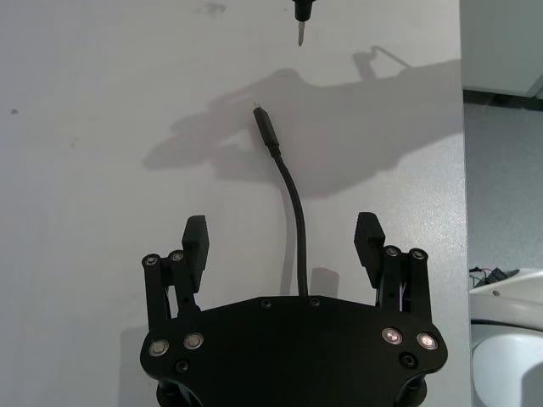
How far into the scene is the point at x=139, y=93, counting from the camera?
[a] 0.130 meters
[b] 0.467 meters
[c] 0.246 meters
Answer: [c] 0.246 meters
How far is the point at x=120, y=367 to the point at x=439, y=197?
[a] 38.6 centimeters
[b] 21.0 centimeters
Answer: [b] 21.0 centimeters
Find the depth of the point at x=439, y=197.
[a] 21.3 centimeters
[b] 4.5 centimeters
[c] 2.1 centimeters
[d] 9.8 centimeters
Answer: [a] 21.3 centimeters
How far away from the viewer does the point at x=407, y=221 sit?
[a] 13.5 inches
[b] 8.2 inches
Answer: [b] 8.2 inches
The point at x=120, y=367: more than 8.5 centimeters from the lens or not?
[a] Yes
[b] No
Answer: [a] Yes
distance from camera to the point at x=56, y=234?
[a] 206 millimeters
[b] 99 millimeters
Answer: [a] 206 millimeters
